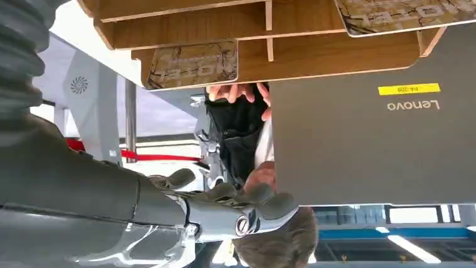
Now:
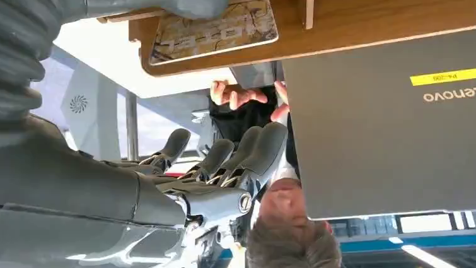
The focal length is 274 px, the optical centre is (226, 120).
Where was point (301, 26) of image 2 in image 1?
[265, 58]
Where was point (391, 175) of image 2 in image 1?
[351, 172]
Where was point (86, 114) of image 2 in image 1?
[87, 95]
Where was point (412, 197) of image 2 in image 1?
[367, 191]
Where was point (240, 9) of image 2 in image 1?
[215, 48]
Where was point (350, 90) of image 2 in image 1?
[325, 96]
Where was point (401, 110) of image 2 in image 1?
[367, 116]
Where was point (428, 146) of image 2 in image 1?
[386, 149]
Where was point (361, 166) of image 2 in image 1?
[327, 163]
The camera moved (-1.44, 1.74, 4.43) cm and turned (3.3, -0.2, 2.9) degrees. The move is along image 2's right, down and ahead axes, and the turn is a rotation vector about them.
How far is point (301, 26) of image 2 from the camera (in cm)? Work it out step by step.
In image 1: (265, 58)
Lens distortion: small
Without the rotation = (265, 58) rotated by (-3.3, 0.2, -2.9) degrees = (263, 72)
Shift in y = 72 - 26 = 46 px
Pixels from centre = 72 - 120 = -48 px
Depth = (focal length * move down - pixels from centre * move ahead) / shift = (274 * 1.74 - (-48) * 4.43) / 46 = (476.76 - (-212.64)) / 46 = 689.4 / 46 = 15.0 cm
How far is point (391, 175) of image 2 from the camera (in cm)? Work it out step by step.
In image 1: (351, 172)
Lens distortion: small
Without the rotation = (351, 172) rotated by (-3.3, 0.2, -2.9) degrees = (357, 182)
Shift in x = 357 - 391 = -34 px
Pixels from centre = 357 - 226 = 131 px
Depth = (focal length * move right - pixels from centre * move ahead) / shift = (274 * (-1.44) - 131 * 4.43) / (-34) = (-394.56 - 580.33) / (-34) = -974.89 / (-34) = 28.7 cm
